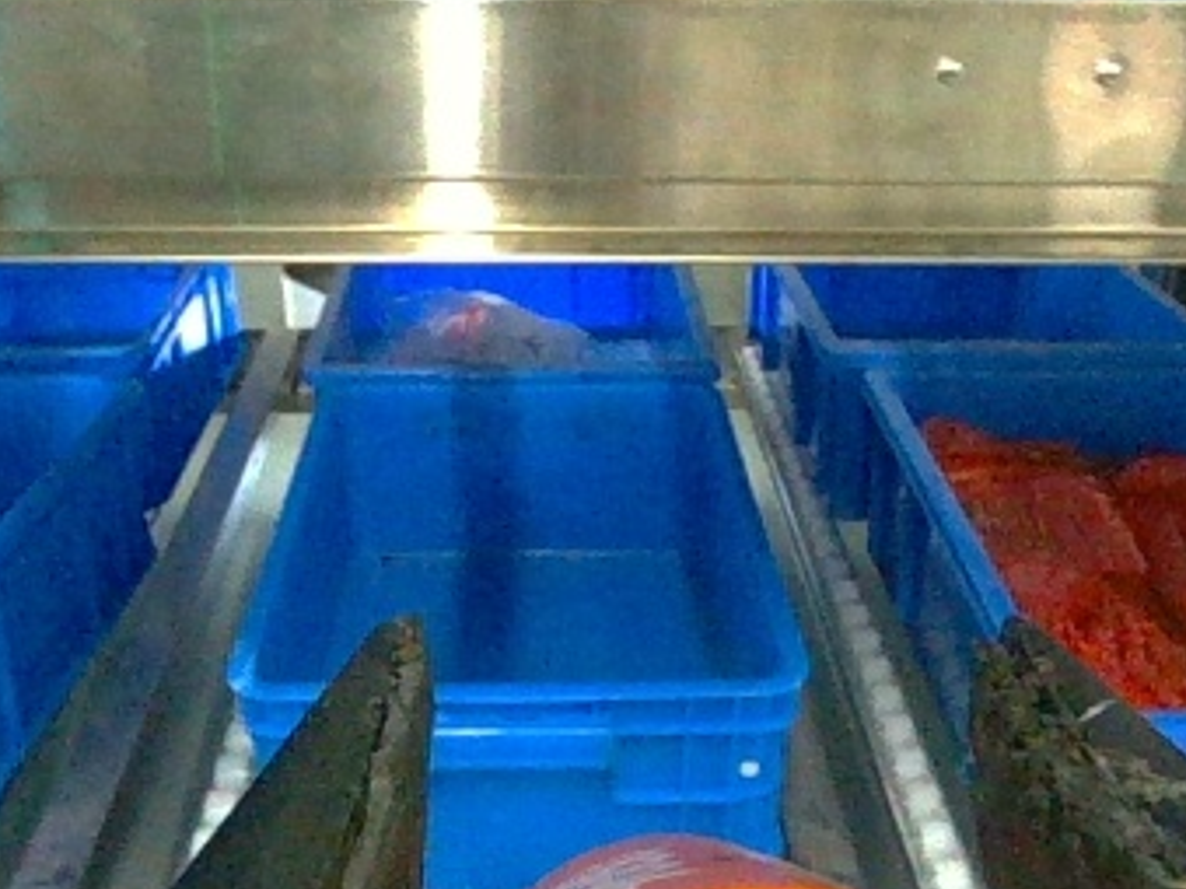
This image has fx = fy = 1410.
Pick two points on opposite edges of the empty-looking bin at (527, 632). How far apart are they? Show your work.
True size ≈ 32.2 cm
Endpoints: (234, 664), (787, 605)
Apparent size = sqrt((787 - 234)^2 + (664 - 605)^2) = 556 px
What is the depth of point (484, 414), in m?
1.15
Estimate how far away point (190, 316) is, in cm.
135.4
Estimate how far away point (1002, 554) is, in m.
1.04
